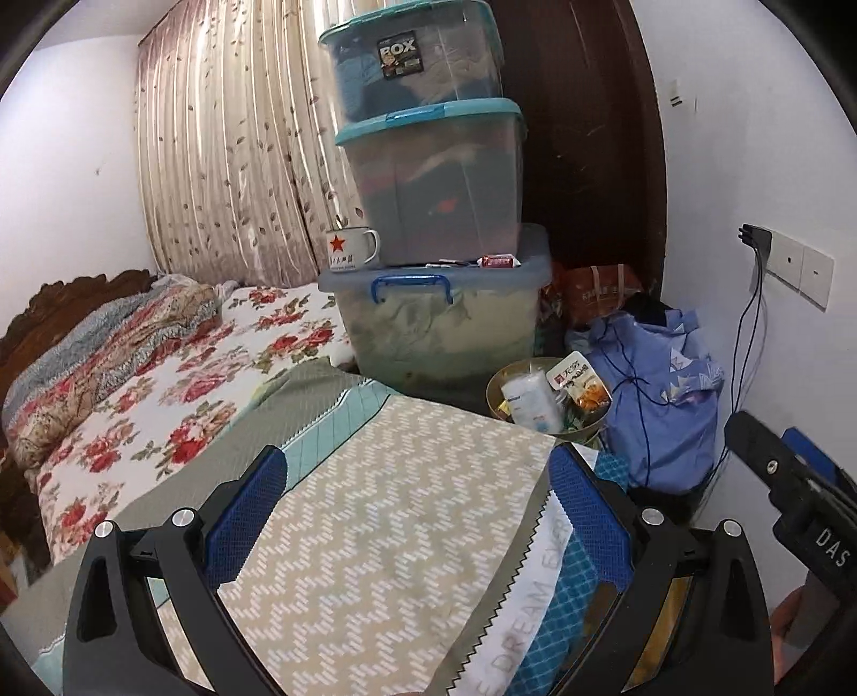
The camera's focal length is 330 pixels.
Please work out how wide the white star mug seen at <351, 248> is. Roughly is fine.
roughly 109 mm
I need to know which of the white star mug seen at <351, 248> and the orange snack wrapper seen at <580, 383> is farther from the camera.
the white star mug
Compare the depth of the floral quilt seen at <160, 364> and the zigzag-patterned bedcover seen at <386, 535>. Which is farther?
the floral quilt
What's the camera depth reading for the white pack seen at <530, 399>? Roughly is fine.
roughly 438 mm
